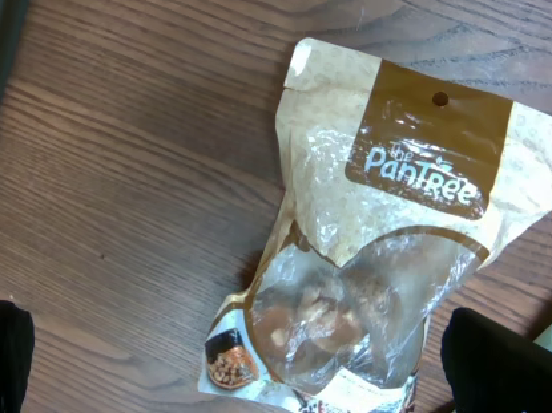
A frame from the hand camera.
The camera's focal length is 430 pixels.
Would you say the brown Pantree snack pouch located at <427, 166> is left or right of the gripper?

right

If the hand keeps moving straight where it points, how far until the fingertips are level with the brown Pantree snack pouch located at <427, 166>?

12.1 cm

